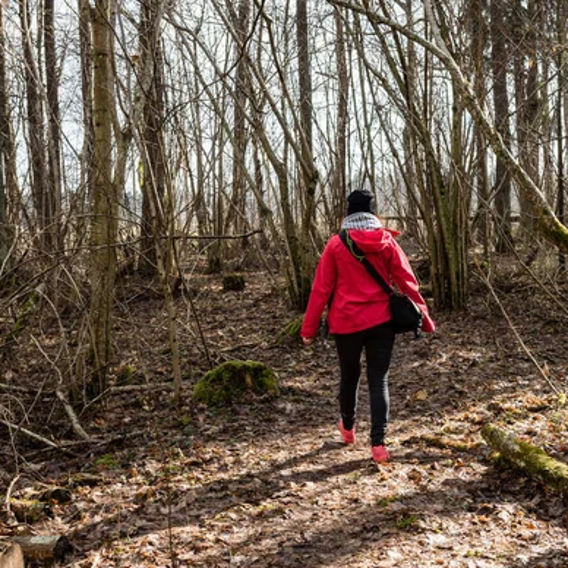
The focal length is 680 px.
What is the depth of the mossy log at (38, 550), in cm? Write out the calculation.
Edge pixels: (11, 540), (69, 541)
True size ≈ 31.8 cm
Size in pixels = sqrt((69 - 11)^2 + (541 - 540)^2) = 58 px
Depth = focal length * true size / size in pixels = 680 * 31.8 / 58 = 372.8 cm
